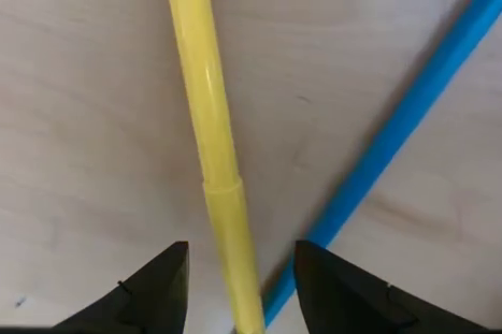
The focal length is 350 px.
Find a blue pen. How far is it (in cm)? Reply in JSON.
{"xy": [373, 157], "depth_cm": 11.1}
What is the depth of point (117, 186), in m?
0.115
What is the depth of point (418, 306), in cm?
6.3
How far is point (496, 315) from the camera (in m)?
0.152
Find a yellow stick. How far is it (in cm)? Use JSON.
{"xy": [191, 55], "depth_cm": 9.0}
